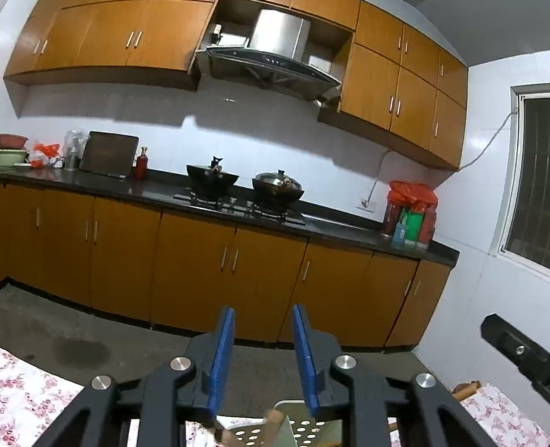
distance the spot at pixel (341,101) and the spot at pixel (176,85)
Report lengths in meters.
roughly 1.061 m
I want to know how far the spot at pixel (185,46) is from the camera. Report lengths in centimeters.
122.4 cm or so.
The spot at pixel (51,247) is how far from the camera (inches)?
It's about 43.4 in away.
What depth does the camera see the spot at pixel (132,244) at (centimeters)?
119.9 cm from the camera.
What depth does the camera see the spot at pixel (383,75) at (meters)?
Somewhere near 1.462 m.
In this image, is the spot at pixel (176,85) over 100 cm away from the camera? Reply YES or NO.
YES.
